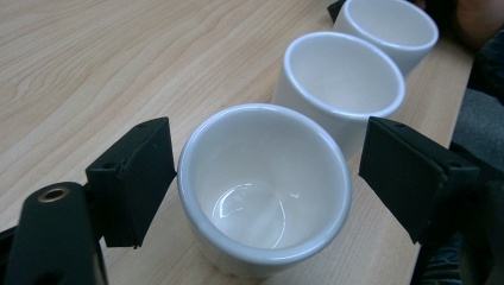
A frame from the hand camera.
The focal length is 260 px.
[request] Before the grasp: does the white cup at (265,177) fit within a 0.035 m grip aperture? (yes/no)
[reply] no
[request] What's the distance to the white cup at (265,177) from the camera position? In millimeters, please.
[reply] Looks like 139 mm.
